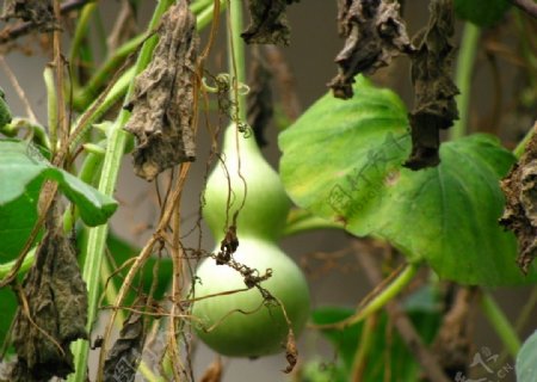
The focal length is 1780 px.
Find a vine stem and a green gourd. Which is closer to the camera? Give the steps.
Vine stem: at (464, 78), depth ≈ 158.7 cm
Green gourd: at (252, 256), depth ≈ 116.7 cm
Compare the depths: 116.7 < 158.7
Closer: green gourd
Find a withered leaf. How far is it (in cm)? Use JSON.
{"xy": [259, 100], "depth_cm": 129.1}
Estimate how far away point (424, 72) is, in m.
1.038
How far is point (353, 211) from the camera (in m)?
1.181
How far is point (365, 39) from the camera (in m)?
0.984
